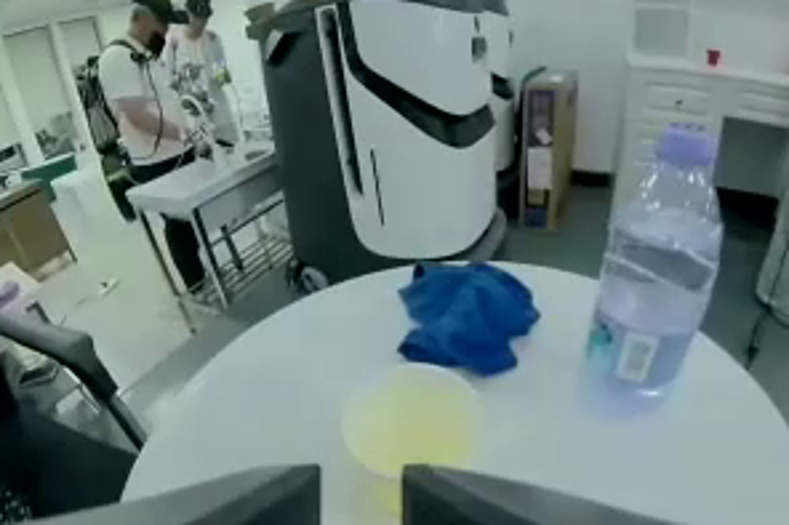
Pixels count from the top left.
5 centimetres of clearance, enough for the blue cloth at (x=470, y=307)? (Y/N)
N
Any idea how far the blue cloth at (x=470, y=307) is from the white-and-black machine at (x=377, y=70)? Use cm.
approximately 87.6 centimetres
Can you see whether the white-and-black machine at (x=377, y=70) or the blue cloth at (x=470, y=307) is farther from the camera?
the white-and-black machine
